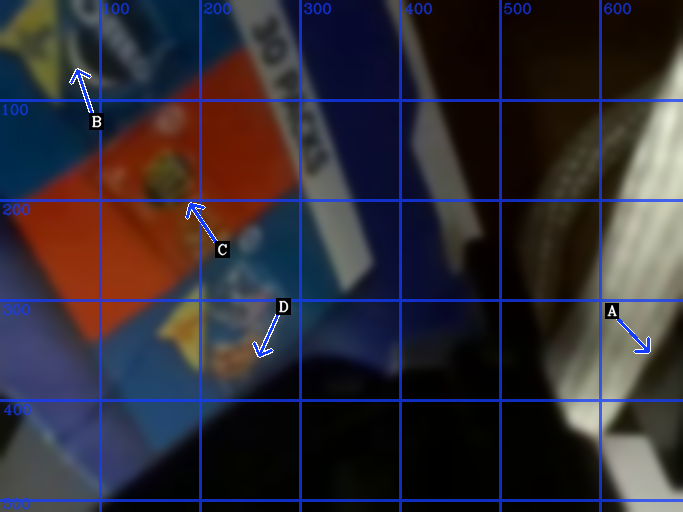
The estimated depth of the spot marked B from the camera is 145 mm.
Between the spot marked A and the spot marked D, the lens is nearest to the spot marked A.
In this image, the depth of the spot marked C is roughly 165 mm.
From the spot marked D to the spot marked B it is 63 mm.
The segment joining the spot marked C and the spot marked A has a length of 71 mm.
